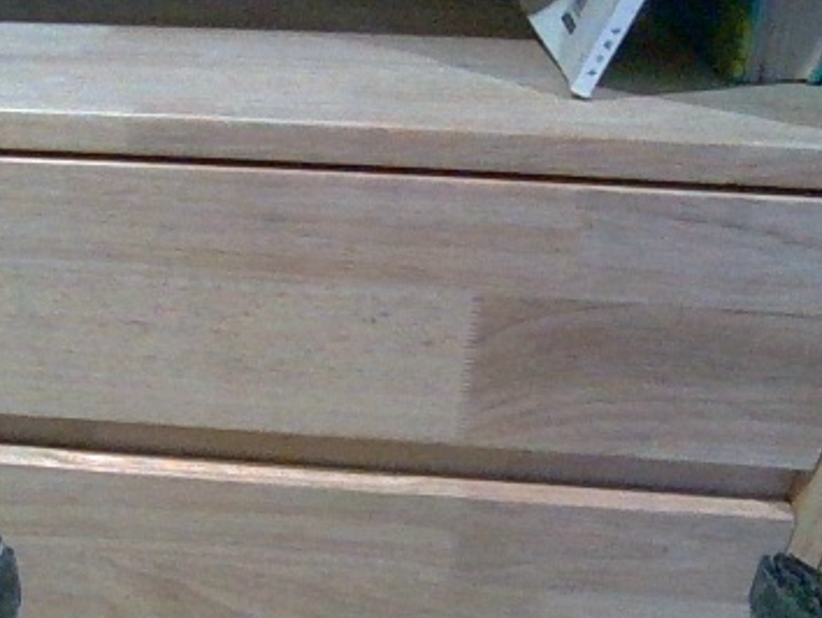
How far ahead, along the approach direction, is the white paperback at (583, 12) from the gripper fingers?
Approx. 14.7 inches.
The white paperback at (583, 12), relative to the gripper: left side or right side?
Hmm, right.
